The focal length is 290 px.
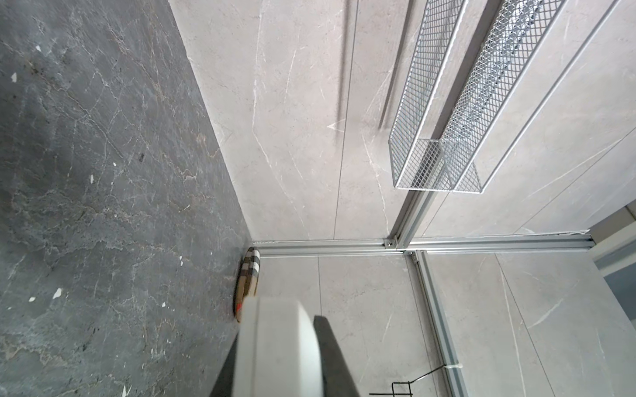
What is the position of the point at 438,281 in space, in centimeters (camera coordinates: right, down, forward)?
(32.4, 20.7, 87.0)

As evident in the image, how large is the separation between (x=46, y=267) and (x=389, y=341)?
783 mm

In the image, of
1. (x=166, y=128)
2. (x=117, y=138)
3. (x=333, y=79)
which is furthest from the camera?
(x=333, y=79)

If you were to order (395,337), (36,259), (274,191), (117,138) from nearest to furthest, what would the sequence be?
1. (36,259)
2. (117,138)
3. (274,191)
4. (395,337)

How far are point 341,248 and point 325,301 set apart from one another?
0.485 ft

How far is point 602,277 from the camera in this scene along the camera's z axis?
2.940ft

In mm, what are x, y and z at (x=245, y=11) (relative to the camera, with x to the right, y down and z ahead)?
(-93, -223, 347)

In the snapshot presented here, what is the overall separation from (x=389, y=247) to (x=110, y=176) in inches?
31.04

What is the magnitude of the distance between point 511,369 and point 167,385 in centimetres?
79.0

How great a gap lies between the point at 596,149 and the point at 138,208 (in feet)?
2.58

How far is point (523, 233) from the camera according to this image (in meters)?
0.91

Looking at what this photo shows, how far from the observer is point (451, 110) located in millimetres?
503

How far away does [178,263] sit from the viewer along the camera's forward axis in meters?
0.33

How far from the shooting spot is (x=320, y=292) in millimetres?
852

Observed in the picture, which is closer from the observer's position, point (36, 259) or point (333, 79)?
point (36, 259)

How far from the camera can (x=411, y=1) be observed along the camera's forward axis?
0.36 m

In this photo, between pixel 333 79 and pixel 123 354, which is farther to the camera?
pixel 333 79

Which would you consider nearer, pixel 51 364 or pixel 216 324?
pixel 51 364

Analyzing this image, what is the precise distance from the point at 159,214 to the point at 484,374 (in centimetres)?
81.4

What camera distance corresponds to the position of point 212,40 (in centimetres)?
37.0

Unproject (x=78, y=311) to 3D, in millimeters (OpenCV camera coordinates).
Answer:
(-154, 68, 178)

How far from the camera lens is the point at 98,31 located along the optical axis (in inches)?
7.46

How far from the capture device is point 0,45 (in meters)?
0.12
